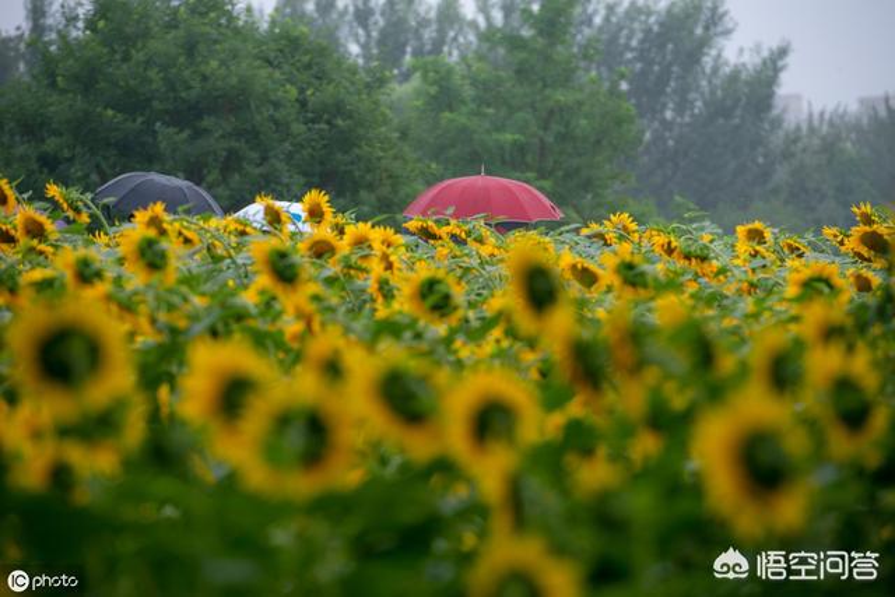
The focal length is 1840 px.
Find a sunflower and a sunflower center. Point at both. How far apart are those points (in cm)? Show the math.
Sunflower: pixel (753, 464), depth ≈ 271.5 cm
Sunflower center: pixel (69, 357), depth ≈ 278.9 cm
Offset across the image ≈ 103.5 cm
Depth offset = 278.9 - 271.5 = 7.4 cm
Distance = √(offset across the image² + depth offset²) = √(103.5² + 7.4²) = 103.8 cm
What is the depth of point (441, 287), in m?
3.343
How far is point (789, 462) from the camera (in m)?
2.710
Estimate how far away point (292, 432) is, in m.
2.699
